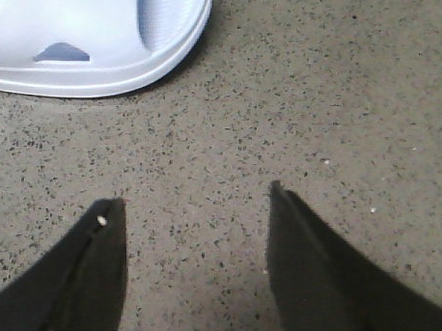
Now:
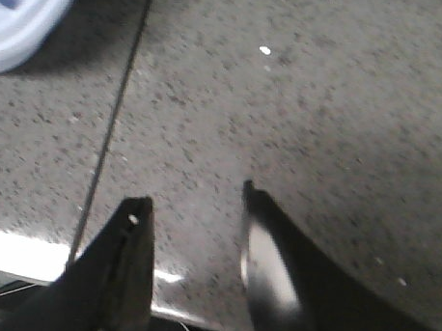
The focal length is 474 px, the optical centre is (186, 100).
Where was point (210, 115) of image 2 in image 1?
[70, 153]
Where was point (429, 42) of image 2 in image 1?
[248, 74]
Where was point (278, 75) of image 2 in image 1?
[130, 112]
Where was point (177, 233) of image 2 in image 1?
hidden
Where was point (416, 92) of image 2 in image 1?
[245, 111]
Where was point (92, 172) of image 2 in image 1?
out of view
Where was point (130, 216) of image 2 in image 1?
on the gripper
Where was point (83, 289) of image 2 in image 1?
on the gripper
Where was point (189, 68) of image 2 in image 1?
[47, 117]
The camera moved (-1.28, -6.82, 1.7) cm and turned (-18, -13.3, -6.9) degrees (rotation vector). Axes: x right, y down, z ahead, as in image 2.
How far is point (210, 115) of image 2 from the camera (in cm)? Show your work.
Match in image 1: (70, 153)
Lens distortion: small
Without the rotation = (70, 153) rotated by (18, 13.3, 6.9) degrees = (185, -5)
Shift in y = -5 - 115 = -120 px
Pixels from centre = -5 - 100 = -105 px
Depth = (focal length * move down - pixels from centre * move ahead) / shift = (474 * (-6.82) - (-105) * 1.7) / (-120) = (-3232.68 - (-178.5)) / (-120) = -3054.18 / (-120) = 25.5 cm
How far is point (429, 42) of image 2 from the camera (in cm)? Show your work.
Match in image 1: (248, 74)
Lens distortion: small
Without the rotation = (248, 74) rotated by (18, 13.3, 6.9) degrees = (388, -74)
Shift in y = -74 - 42 = -116 px
Pixels from centre = -74 - 100 = -174 px
Depth = (focal length * move down - pixels from centre * move ahead) / shift = (474 * (-6.82) - (-174) * 1.7) / (-116) = (-3232.68 - (-295.8)) / (-116) = -2936.88 / (-116) = 25.3 cm
